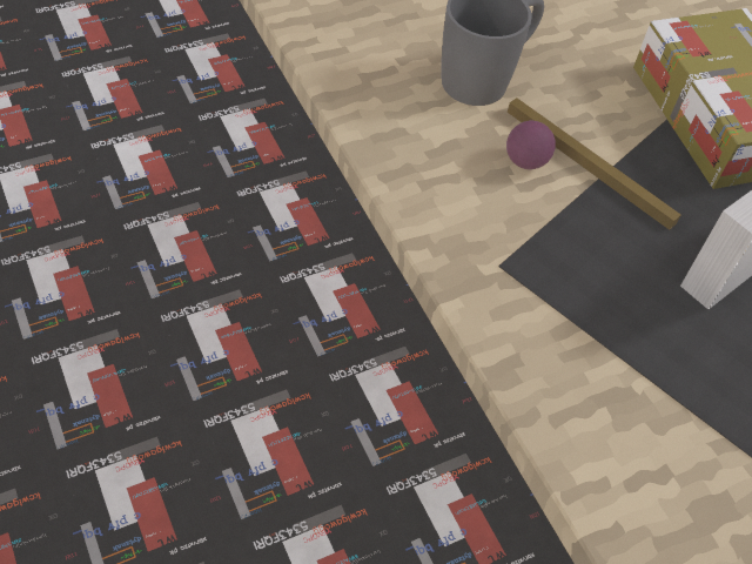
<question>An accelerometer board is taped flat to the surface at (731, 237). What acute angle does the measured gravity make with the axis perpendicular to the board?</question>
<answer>90°</answer>
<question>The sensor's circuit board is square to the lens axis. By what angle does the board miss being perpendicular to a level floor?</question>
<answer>53°</answer>
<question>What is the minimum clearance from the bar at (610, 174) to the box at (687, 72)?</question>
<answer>0.055 m</answer>
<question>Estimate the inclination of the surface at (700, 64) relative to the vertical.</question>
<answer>90°</answer>
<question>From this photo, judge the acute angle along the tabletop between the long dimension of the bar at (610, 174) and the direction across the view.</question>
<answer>46°</answer>
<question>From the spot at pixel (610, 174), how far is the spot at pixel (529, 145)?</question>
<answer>0.074 m</answer>
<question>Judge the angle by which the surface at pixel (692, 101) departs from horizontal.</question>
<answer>90°</answer>
